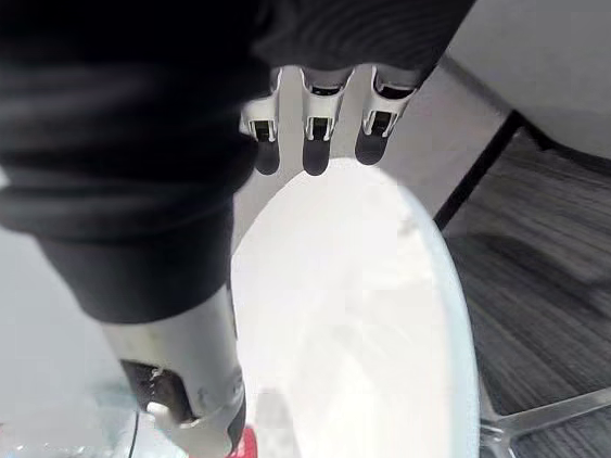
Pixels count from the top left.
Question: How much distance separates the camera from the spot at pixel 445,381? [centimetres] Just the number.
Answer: 17.2

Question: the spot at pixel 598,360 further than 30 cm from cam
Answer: Yes

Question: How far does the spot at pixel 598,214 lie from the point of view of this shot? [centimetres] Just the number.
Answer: 67.5

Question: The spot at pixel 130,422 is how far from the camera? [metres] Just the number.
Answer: 0.208

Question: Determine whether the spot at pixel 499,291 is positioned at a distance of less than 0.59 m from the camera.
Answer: No

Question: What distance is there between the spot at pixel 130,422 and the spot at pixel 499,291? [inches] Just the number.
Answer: 31.2

